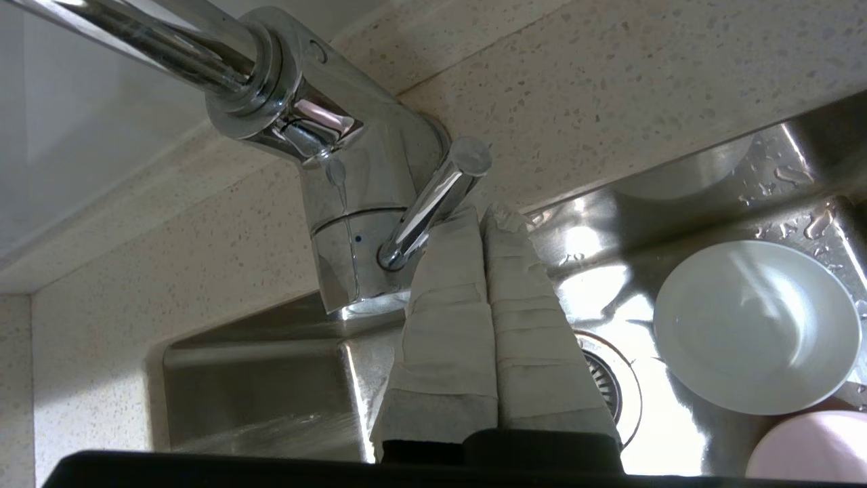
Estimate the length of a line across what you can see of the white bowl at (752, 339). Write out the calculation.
True size ~ 12.8 cm
Endpoints: (729, 409), (783, 247)
Size in the image = sqrt((783 - 729)**2 + (409 - 247)**2) = 171 px
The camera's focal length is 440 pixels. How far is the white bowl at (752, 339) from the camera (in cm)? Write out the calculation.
Depth = focal length * true size / size in the image = 440 * 12.8 / 171 = 32.9 cm
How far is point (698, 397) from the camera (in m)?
0.354
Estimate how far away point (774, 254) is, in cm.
31.8
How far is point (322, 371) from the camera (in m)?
0.452
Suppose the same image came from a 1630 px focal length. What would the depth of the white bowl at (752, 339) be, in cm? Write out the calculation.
Depth = focal length * true size / size in the image = 1630 * 12.8 / 171 = 122.0 cm
